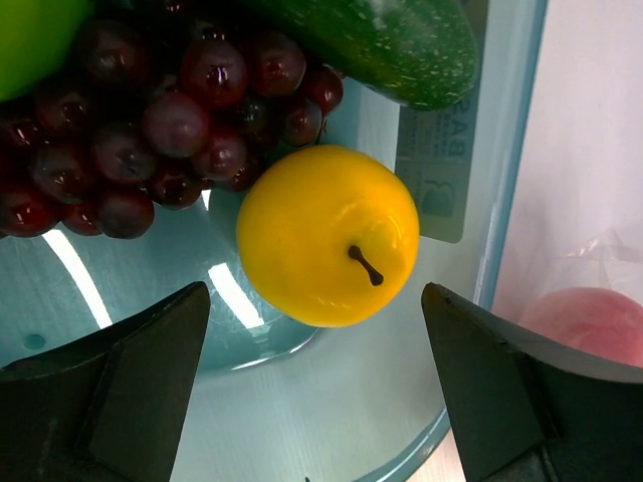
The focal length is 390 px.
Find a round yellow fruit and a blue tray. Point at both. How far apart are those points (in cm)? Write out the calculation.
Round yellow fruit: at (327, 236), depth ≈ 14.7 cm
Blue tray: at (301, 412), depth ≈ 25.0 cm
Gap in the image plane ≈ 11.2 cm
Depth gap = 25.0 - 14.7 = 10.3 cm
Distance = sqrt(gap in the image plane^2 + depth gap^2) = sqrt(11.2^2 + 10.3^2) = 15.2 cm
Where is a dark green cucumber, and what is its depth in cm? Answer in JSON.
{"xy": [402, 40], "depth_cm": 12.4}
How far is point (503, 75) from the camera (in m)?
0.15
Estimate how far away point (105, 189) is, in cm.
13.2
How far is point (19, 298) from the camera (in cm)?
17.5
